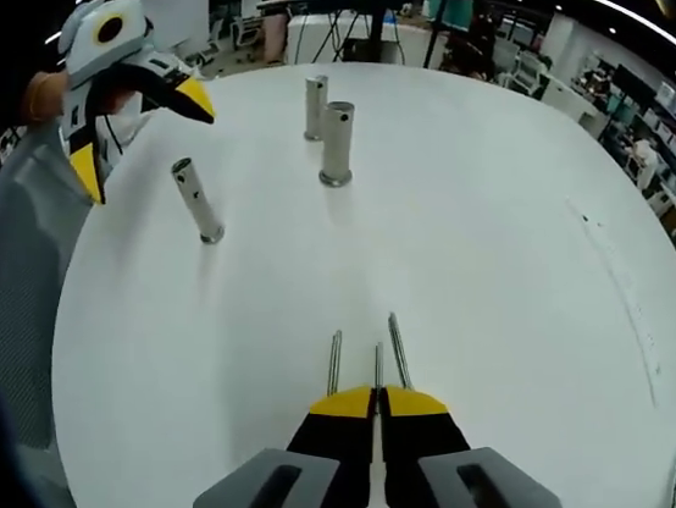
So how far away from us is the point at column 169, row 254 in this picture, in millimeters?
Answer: About 162 mm
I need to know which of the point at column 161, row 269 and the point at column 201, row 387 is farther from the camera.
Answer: The point at column 161, row 269
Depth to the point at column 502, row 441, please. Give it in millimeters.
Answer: About 95 mm
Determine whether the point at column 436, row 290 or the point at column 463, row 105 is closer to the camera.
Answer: The point at column 436, row 290
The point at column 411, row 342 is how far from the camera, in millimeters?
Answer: About 132 mm
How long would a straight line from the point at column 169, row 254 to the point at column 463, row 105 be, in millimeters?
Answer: About 443 mm
